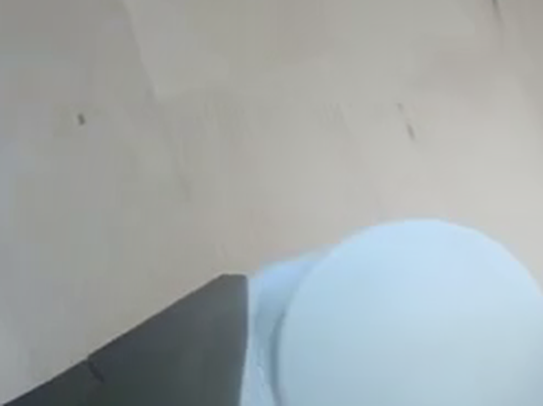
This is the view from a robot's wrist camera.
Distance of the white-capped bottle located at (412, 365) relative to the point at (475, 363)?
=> 9 millimetres
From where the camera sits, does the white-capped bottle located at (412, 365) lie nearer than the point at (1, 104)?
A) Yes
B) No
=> A
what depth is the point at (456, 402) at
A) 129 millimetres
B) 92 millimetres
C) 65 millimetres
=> B
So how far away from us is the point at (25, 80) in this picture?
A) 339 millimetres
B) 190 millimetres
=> B
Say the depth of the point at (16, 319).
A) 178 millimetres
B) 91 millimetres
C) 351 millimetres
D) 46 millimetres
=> A
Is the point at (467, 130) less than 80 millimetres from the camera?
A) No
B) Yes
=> A
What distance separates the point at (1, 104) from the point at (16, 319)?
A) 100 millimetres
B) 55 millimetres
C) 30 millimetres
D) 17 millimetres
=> B
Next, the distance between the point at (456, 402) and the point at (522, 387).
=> 9 millimetres
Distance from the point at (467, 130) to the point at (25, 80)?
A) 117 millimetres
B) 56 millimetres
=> A
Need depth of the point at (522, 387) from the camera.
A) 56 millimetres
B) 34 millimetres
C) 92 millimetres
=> C
